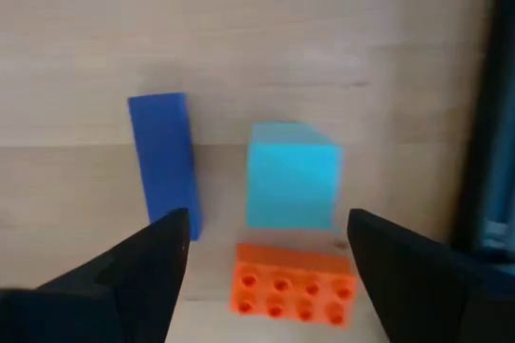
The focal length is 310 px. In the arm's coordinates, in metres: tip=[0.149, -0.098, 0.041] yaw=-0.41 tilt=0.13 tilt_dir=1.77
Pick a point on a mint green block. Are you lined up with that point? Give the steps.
Mint green block: pixel (290, 188)
Going straight down, the gripper lands at: (271, 220)
Error right in the image ≈ 0.007 m
Error up in the image ≈ 0.013 m
Image right, in the arm's axes = (cos(yaw), sin(yaw)) = (cos(-0.41), sin(-0.41)) = (0.917, -0.399)
Image up, in the arm's axes = (-sin(yaw), cos(yaw)) = (0.399, 0.917)
Move = error right × image right + error up × image up = 0.007 × (0.917, -0.399) + 0.013 × (0.399, 0.917) = (0.012, 0.009) m
Target = tip + move = (0.149, -0.098) + (0.012, 0.009) = (0.161, -0.089) m
Distance to move = √(0.012² + 0.009²) = 0.015 m
Lined up (within 0.02 m)? 0.015 < 0.02, so yes
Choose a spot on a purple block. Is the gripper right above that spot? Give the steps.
Purple block: pixel (163, 163)
Going straight down, the gripper lands at: (271, 220)
Error right in the image ≈ -0.049 m
Error up in the image ≈ 0.012 m
Image right, in the arm's axes = (cos(yaw), sin(yaw)) = (cos(-0.41), sin(-0.41)) = (0.917, -0.399)
Image up, in the arm's axes = (-sin(yaw), cos(yaw)) = (0.399, 0.917)
Move = error right × image right + error up × image up = -0.049 × (0.917, -0.399) + 0.012 × (0.399, 0.917) = (-0.040, 0.031) m
Target = tip + move = (0.149, -0.098) + (-0.040, 0.031) = (0.109, -0.067) m
Distance to move = √((-0.040)² + 0.031²) = 0.051 m
Lined up (within 0.02 m)? 0.051 ≥ 0.02, so no
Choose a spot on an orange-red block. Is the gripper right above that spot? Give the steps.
Orange-red block: pixel (292, 280)
Going straight down, the gripper lands at: (271, 220)
Error right in the image ≈ 0.012 m
Error up in the image ≈ -0.047 m
Image right, in the arm's axes = (cos(yaw), sin(yaw)) = (cos(-0.41), sin(-0.41)) = (0.917, -0.399)
Image up, in the arm's axes = (-sin(yaw), cos(yaw)) = (0.399, 0.917)
Move = error right × image right + error up × image up = 0.012 × (0.917, -0.399) + (-0.047) × (0.399, 0.917) = (-0.008, -0.048) m
Target = tip + move = (0.149, -0.098) + (-0.008, -0.048) = (0.141, -0.146) m
Distance to move = √((-0.008)² + (-0.048)²) = 0.049 m
Lined up (within 0.02 m)? 0.049 ≥ 0.02, so no
